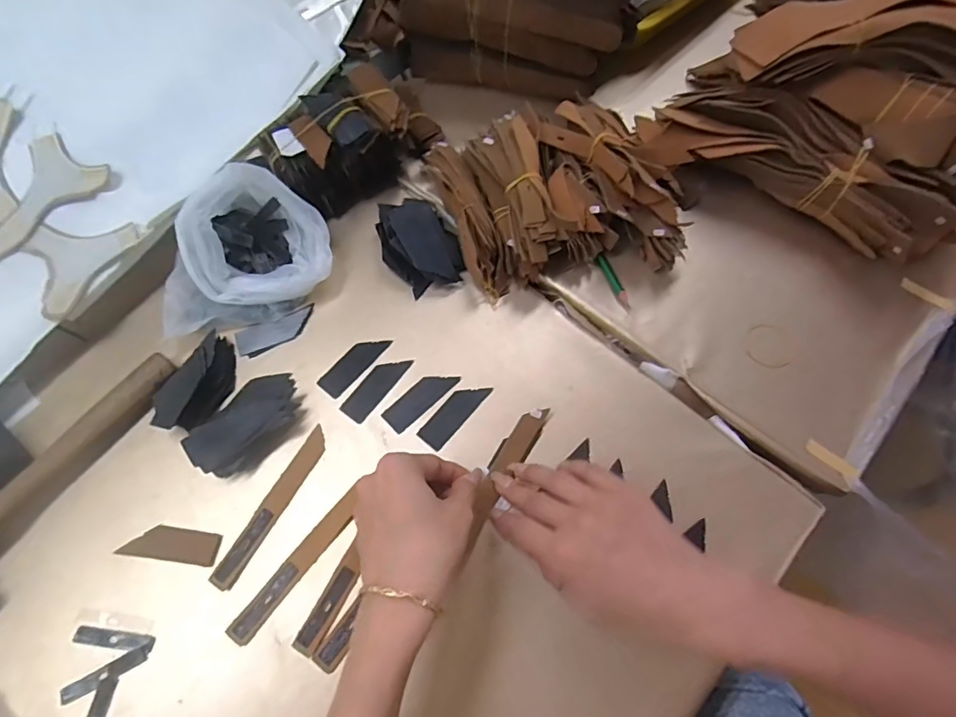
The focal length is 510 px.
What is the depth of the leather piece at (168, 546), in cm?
36.8
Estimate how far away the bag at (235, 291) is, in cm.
42.2
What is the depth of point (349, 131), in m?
0.43
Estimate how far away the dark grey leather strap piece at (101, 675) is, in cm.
33.4
